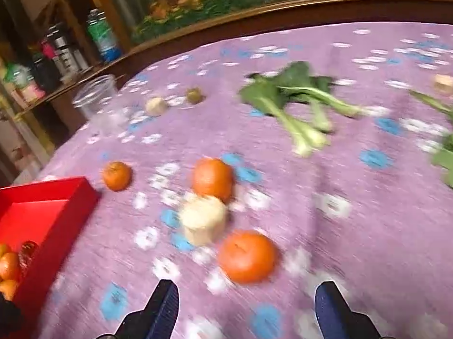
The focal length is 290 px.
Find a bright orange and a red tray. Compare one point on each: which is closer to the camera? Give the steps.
Bright orange: pixel (245, 254), depth: about 17.0 cm
Red tray: pixel (44, 213), depth: about 32.2 cm
Comparison: 17.0 < 32.2
Answer: bright orange
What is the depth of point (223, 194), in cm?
22.4
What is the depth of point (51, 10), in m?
1.320
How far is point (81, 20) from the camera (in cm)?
117.6
